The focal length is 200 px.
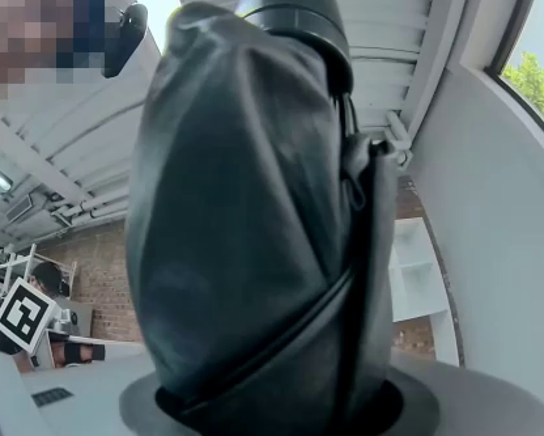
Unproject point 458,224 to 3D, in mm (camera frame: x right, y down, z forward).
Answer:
(1315, 6, 1067)

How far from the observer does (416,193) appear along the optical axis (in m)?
1.600

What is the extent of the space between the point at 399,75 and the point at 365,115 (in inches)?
17.85

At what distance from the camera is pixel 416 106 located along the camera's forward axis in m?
1.258

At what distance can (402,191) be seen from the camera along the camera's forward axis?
65.09 inches

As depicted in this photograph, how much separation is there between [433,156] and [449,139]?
8.77 inches

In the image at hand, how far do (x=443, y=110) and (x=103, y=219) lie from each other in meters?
3.577

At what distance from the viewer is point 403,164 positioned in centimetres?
153.8

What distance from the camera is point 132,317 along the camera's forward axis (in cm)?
149.3

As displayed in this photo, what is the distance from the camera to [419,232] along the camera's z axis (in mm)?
1175

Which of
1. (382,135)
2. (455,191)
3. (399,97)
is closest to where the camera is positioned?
(455,191)

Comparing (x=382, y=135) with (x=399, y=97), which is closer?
(x=399, y=97)

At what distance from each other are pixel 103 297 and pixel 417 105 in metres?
3.424

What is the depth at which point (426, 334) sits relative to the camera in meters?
1.031

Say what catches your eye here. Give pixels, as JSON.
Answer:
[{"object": "folded umbrella", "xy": [250, 241]}]

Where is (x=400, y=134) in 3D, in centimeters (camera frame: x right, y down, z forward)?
(104.3, -72.0, 140.2)

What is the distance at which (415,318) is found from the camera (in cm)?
110.8

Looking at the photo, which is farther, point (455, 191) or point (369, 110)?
point (369, 110)
